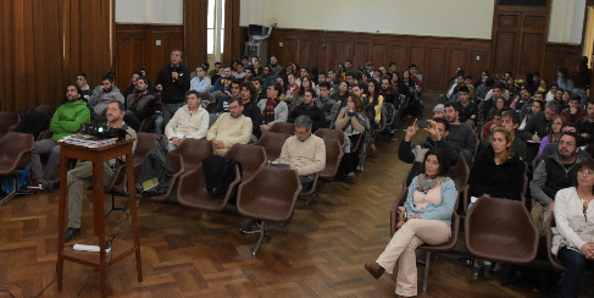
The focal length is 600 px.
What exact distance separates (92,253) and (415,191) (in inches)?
99.3

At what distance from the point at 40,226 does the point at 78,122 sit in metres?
1.78

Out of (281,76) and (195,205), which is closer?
(195,205)

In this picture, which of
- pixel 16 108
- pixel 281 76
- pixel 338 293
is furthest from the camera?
pixel 281 76

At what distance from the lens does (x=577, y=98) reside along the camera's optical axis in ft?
26.9

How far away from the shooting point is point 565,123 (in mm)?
6460

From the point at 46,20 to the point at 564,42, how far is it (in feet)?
39.1

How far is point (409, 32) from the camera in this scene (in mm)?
17194

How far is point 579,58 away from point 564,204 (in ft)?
30.6

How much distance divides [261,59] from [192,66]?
4.85m

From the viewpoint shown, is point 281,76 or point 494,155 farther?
point 281,76

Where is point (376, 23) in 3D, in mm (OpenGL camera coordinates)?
(2299, 3629, -17459)

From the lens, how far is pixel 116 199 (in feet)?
21.1

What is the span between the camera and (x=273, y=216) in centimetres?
521

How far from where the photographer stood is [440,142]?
5.65m

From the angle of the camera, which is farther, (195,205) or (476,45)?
(476,45)

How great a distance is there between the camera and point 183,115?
7.26 m

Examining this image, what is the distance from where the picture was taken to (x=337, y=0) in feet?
58.1

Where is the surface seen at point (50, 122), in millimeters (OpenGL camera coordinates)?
(-2982, 317, -7183)

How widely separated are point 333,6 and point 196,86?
25.4 ft

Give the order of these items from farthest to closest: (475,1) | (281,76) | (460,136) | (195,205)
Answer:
(475,1)
(281,76)
(460,136)
(195,205)

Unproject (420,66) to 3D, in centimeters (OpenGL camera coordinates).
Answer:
(354, 236, -1729)

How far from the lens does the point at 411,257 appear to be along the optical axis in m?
4.51
